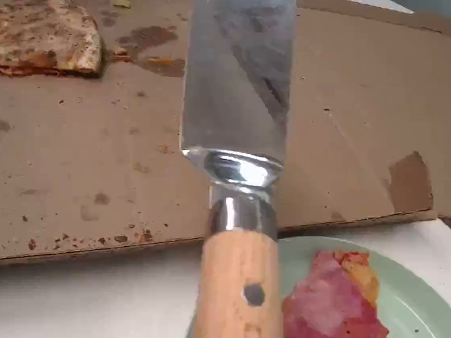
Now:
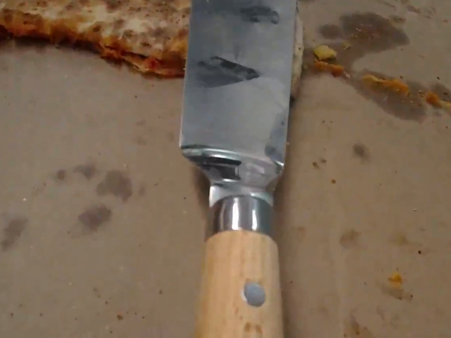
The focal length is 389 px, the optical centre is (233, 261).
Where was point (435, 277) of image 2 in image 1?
hidden
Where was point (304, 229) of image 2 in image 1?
[109, 131]
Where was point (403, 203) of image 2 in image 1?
[169, 115]
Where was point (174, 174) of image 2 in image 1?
[32, 117]
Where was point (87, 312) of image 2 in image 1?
out of view
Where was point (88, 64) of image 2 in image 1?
out of view
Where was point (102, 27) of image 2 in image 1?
out of view
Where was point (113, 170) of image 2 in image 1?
out of view
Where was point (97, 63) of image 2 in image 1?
out of view
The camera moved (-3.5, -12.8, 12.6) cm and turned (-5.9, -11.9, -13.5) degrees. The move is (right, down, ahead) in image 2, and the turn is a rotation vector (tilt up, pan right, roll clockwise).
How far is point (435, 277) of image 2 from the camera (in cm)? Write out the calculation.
Same point in image 1: hidden, so can't triangulate
Depth ≈ 16.5 cm
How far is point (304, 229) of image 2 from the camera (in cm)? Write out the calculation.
Same point in image 1: (109, 131)
Lens distortion: small
With the camera's turn undone = (109, 131) rotated by (5.9, 11.9, 13.5) degrees = (228, 74)
Shift in y = 74 − 229 = -155 px
Pixels from centre = 74 − 261 = -187 px
Depth = (focal length × move down − pixels from centre × move ahead) ÷ shift = (389 × (-12.8) − (-187) × 12.6) ÷ (-155) = (-4979.2 − (-2356.2)) ÷ (-155) = -2623 ÷ (-155) = 16.9 cm
